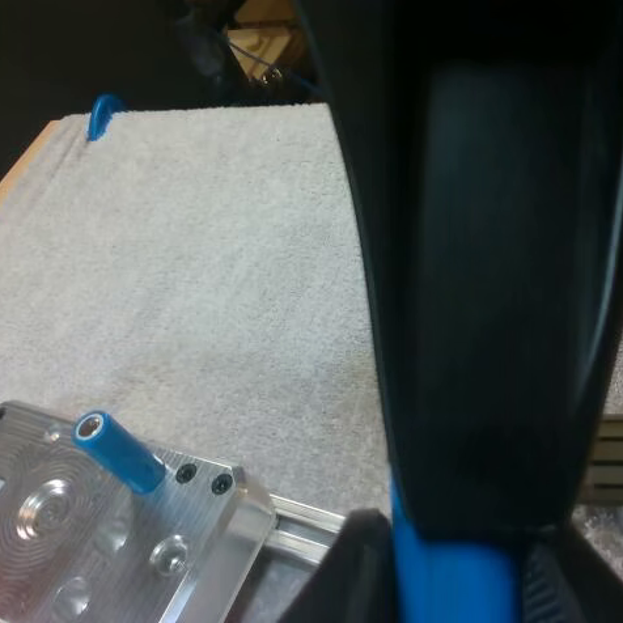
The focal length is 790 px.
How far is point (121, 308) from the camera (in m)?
0.559
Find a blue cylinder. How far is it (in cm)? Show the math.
Location: (110, 445)
Endpoints: (79, 419), (158, 483)
Size in the image = √((158 − 79)² + (483 − 419)²) = 102 px
Real size ≈ 4.9 cm
Distance = focal length × real size / size in the image = 790 × 4.9 / 102 = 38.0 cm
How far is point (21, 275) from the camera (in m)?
0.621
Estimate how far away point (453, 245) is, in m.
0.084
